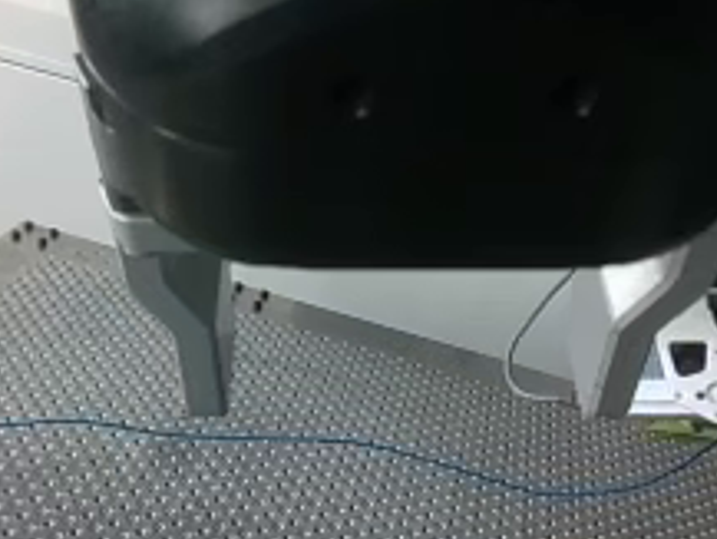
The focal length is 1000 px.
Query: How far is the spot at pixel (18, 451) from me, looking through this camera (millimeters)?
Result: About 747 millimeters.
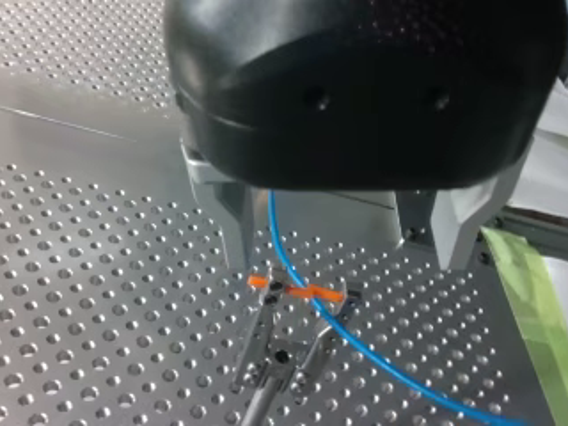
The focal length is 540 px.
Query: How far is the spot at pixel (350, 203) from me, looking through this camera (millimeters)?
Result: About 497 millimeters.
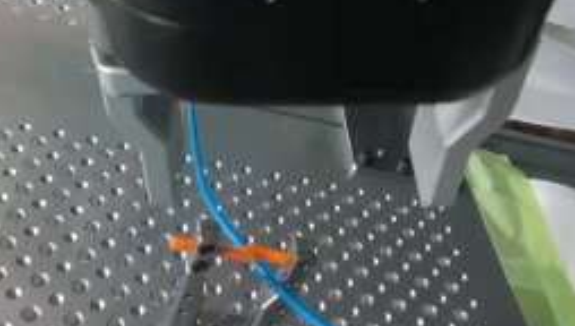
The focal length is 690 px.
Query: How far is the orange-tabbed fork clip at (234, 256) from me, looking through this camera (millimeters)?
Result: About 178 millimeters.
